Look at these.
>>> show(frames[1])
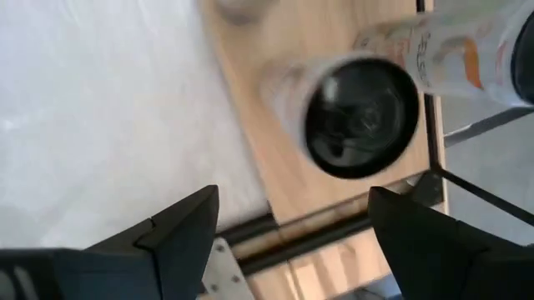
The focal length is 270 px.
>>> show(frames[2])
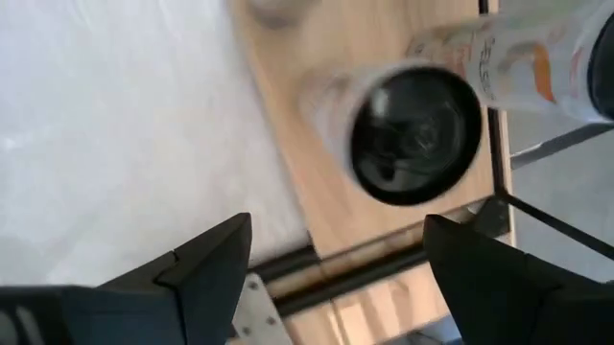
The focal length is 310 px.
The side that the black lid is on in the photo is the right.
